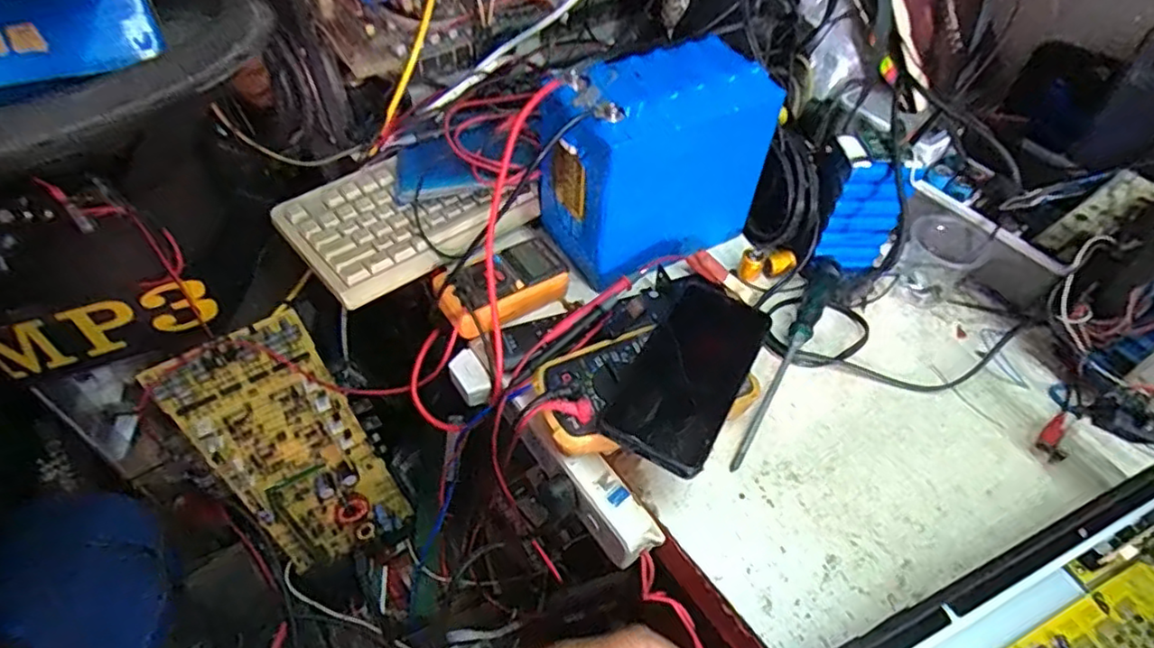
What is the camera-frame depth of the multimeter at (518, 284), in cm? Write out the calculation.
Edges: (439, 310), (560, 255)
True size across the view ≈ 11.9 cm
Size in the image = √((560 − 439)² + (310 − 255)²) = 133 px
Focal length ≈ 630 px
Depth = focal length × true size ÷ size in the image = 630 × 11.9 ÷ 133 = 56.4 cm
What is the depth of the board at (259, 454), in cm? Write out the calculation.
Edges: (212, 343), (339, 559)
True size across the view ≈ 28.4 cm
Size in the image = √((339 − 212)² + (559 − 343)²) = 251 px
Depth = focal length × true size ÷ size in the image = 630 × 28.4 ÷ 251 = 71.3 cm
